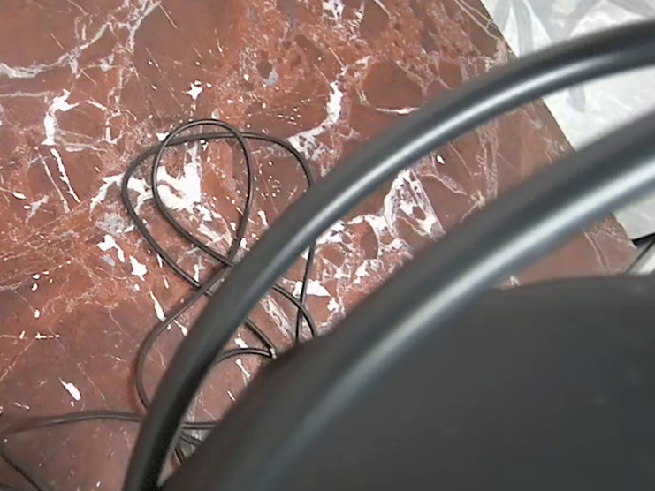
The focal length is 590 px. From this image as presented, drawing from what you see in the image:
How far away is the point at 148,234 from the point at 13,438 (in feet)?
0.47

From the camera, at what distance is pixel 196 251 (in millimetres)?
389

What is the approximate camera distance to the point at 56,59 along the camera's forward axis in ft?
1.20

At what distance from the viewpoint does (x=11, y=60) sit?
0.34 m

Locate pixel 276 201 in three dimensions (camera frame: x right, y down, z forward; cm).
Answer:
(-4.0, -3.0, 44.8)

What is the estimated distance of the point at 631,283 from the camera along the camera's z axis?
8.4 centimetres

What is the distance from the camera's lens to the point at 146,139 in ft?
1.29

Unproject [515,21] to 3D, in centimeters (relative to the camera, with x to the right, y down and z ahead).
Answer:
(19.7, -23.9, 78.8)

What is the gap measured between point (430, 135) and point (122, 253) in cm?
30.0

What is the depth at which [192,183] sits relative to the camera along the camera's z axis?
40.5 cm

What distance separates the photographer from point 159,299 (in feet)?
1.18

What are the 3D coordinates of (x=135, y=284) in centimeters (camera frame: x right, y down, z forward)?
(-11.7, 2.3, 35.2)

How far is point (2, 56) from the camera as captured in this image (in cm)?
33.9

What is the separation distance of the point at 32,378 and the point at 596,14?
68.3 centimetres

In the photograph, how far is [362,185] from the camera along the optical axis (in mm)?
87

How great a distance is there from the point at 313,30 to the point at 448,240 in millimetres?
510
